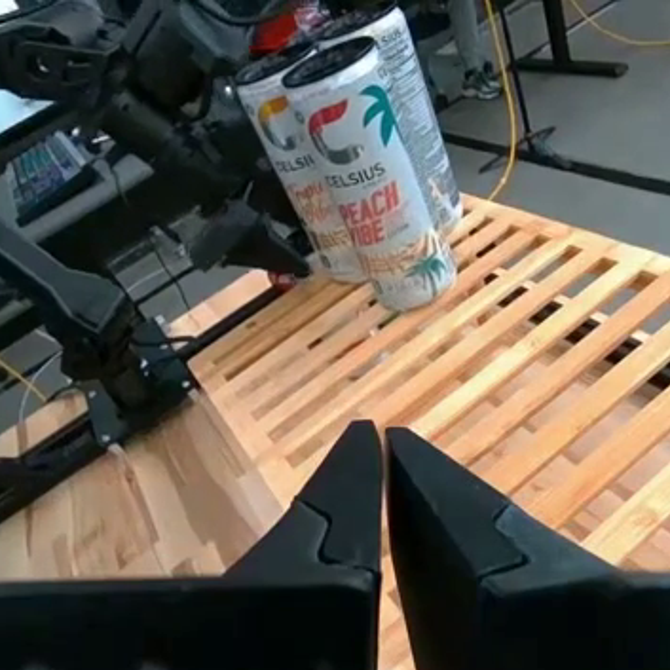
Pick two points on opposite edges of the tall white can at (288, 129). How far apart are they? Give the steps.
Real span ≈ 12.8 cm
Edge pixels: (272, 56), (315, 249)
Span in the image = √((315 - 272)² + (249 - 56)²) = 198 px
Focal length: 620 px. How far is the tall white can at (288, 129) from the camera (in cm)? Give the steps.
Depth = focal length · real span / span in the image = 620 · 12.8 / 198 = 40.1 cm
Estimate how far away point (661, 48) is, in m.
2.975
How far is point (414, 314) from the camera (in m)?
0.400
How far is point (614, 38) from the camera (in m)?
3.259
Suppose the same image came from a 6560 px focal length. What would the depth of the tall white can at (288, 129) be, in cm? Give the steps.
Depth = focal length · real span / span in the image = 6560 · 12.8 / 198 = 424.1 cm
